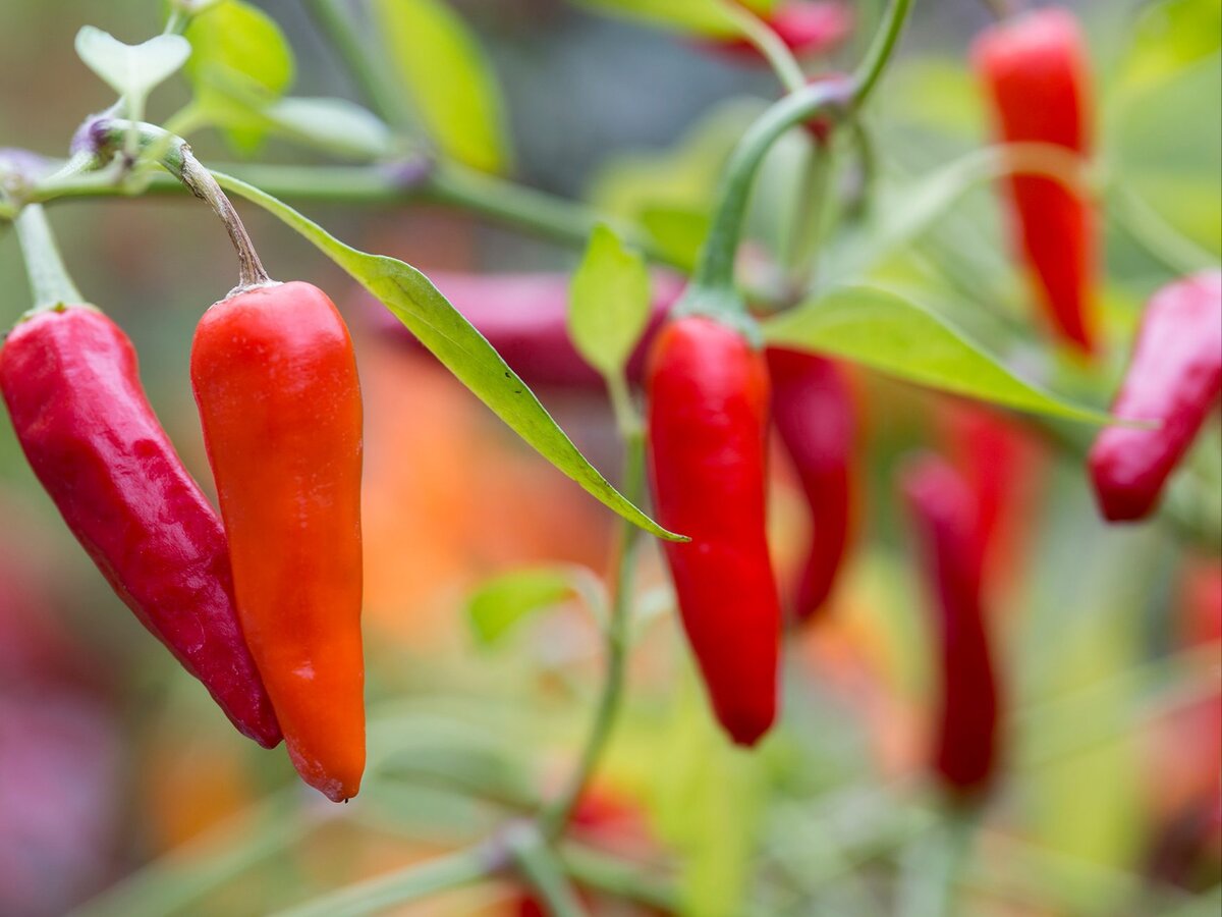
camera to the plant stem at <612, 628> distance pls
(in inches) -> approx. 11.0 inches
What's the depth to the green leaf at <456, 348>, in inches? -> approx. 8.3 inches
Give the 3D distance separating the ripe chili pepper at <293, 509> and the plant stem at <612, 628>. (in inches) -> approx. 3.1 inches
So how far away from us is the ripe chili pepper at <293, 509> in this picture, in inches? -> approx. 8.3 inches
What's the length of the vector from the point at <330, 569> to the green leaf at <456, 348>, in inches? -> approx. 1.0 inches
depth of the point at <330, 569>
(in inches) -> approx. 8.4 inches
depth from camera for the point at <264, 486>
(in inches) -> approx. 8.3 inches
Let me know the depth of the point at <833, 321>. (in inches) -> approx. 9.8 inches
